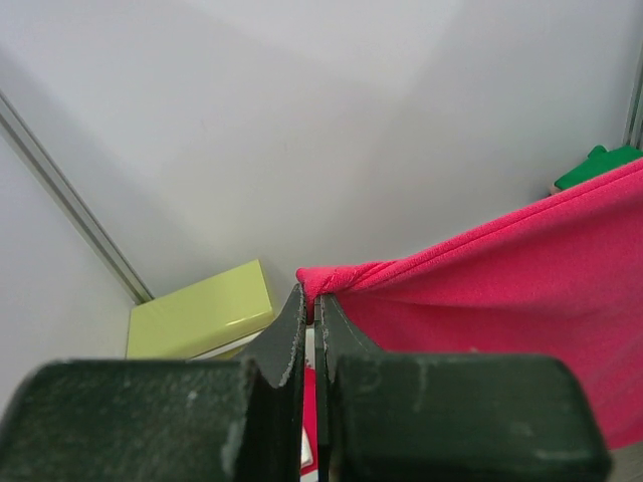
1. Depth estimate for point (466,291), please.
15.4 centimetres.
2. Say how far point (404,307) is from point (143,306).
73.9 centimetres.
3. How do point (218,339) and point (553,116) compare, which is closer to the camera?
Point (218,339).
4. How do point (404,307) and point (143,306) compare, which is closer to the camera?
Point (404,307).
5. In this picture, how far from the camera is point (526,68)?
79.6 centimetres.
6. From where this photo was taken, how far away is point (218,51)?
64.2 centimetres.
